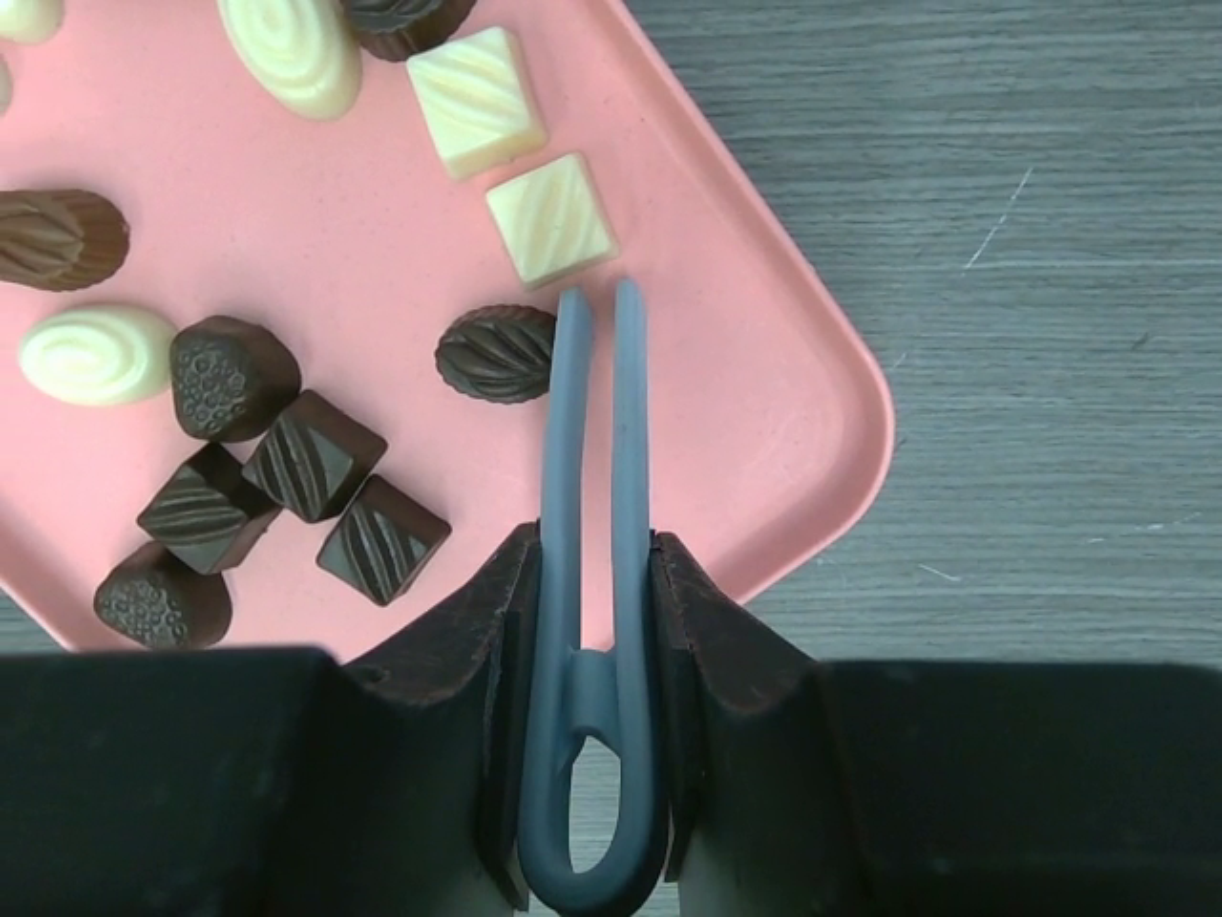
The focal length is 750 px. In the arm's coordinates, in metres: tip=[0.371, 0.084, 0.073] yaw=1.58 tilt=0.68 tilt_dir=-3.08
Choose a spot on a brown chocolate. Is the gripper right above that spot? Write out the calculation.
Brown chocolate: pixel (65, 243)
Going straight down, the gripper lands at: (599, 547)
Offset right in the picture ~ -0.130 m
Offset up in the picture ~ 0.061 m
Picture right, in the arm's axes = (cos(yaw), sin(yaw)) = (cos(1.58), sin(1.58)) = (-0.009, 1.000)
Picture up, in the arm's axes = (-sin(yaw), cos(yaw)) = (-1.000, -0.009)
Move = offset right * picture right + offset up * picture up = -0.130 * (-0.009, 1.000) + 0.061 * (-1.000, -0.009) = (-0.060, -0.131) m
New position = tip + move = (0.371, 0.084) + (-0.060, -0.131) = (0.311, -0.047) m
Length of the move = sqrt((-0.060)**2 + (-0.131)**2) = 0.144 m
Lined up (within 0.02 m)? 0.144 >= 0.02, so no
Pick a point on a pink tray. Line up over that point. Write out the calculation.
Pink tray: pixel (333, 234)
Going straight down, the gripper lands at: (599, 547)
Offset right in the picture ~ -0.071 m
Offset up in the picture ~ 0.065 m
Picture right, in the arm's axes = (cos(yaw), sin(yaw)) = (cos(1.58), sin(1.58)) = (-0.009, 1.000)
Picture up, in the arm's axes = (-sin(yaw), cos(yaw)) = (-1.000, -0.009)
Move = offset right * picture right + offset up * picture up = -0.071 * (-0.009, 1.000) + 0.065 * (-1.000, -0.009) = (-0.064, -0.072) m
New position = tip + move = (0.371, 0.084) + (-0.064, -0.072) = (0.307, 0.012) m
Length of the move = sqrt((-0.064)**2 + (-0.072)**2) = 0.096 m
Lined up to begin with (within 0.02 m)? 0.096 >= 0.02, so no
